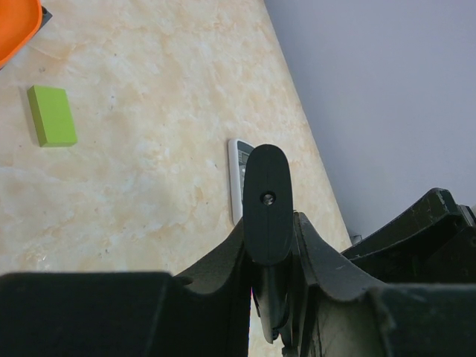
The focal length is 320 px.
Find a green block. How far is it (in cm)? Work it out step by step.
Position in the image: (47, 97)
Opposite edges: (45, 86), (59, 146)
Apparent span = sqrt((59 - 45)^2 + (146 - 86)^2) = 62 px
Real span ≈ 5.3 cm
Distance = focal length * real span / apparent span = 320 * 5.3 / 62 = 27.4 cm
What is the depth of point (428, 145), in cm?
72.5
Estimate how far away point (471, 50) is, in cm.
64.4
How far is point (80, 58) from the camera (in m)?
0.320
